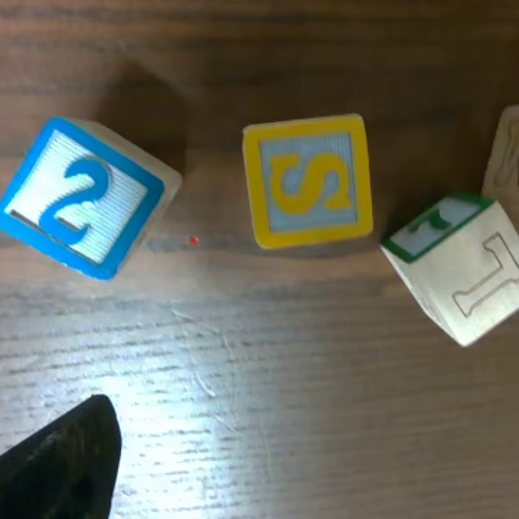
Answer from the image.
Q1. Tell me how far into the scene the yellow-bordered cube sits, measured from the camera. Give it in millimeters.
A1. The depth at the yellow-bordered cube is 113mm.

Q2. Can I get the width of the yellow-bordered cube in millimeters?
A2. To fit around the yellow-bordered cube, the fingers should spread 29mm.

